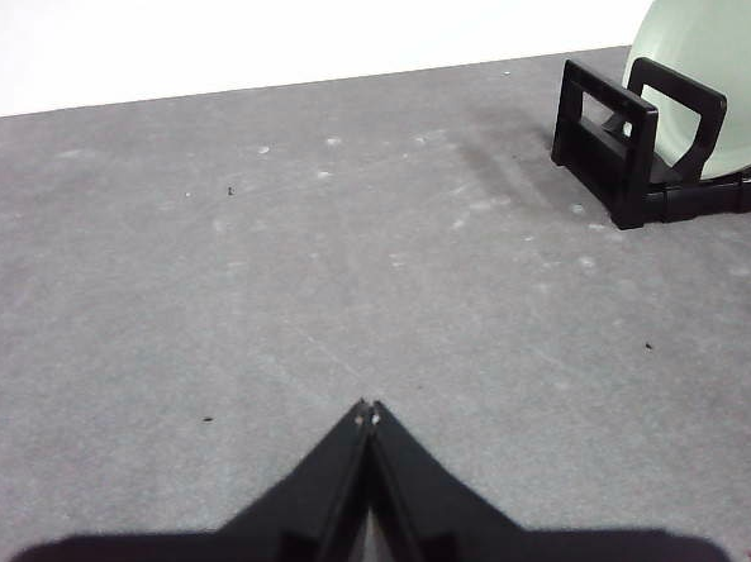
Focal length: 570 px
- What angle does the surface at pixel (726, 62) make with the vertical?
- 33°
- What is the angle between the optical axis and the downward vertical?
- 55°
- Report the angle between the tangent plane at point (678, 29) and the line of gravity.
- 39°
